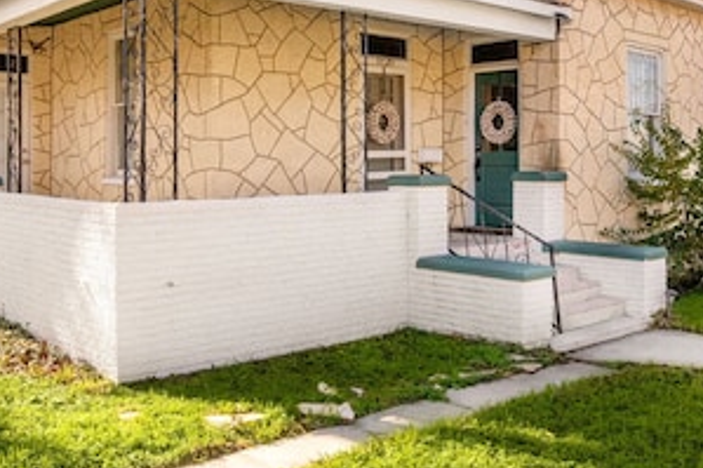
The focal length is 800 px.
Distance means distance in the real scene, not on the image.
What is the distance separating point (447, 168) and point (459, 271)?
3.38m

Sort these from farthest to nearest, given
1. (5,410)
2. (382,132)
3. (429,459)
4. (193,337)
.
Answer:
1. (382,132)
2. (193,337)
3. (5,410)
4. (429,459)

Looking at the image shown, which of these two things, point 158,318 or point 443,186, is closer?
point 158,318

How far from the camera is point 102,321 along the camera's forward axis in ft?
20.1

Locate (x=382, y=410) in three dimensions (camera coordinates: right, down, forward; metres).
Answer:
(0.20, 1.15, 5.48)

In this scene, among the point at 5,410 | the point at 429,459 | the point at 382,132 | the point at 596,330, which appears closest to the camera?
the point at 429,459

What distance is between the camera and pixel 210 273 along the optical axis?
6344 millimetres

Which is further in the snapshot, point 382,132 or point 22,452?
point 382,132

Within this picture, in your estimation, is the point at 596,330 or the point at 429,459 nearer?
the point at 429,459

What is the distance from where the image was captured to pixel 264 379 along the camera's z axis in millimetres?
6073

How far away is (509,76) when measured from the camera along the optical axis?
1000 cm

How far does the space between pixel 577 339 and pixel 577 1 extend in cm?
455

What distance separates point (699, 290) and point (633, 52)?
3.44 meters

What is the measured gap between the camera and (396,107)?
9880 mm

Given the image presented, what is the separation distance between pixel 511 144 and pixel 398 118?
1.48 m

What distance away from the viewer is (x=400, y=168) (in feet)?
32.8

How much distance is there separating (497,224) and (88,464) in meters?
6.93

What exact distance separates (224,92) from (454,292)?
3032 millimetres

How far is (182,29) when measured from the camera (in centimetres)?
782

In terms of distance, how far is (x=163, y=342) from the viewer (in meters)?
6.17

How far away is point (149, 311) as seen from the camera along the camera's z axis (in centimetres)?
606

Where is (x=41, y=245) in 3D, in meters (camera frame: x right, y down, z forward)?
(-2.77, 0.09, 7.13)

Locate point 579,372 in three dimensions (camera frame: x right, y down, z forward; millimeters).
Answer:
(1763, 1048, 6369)
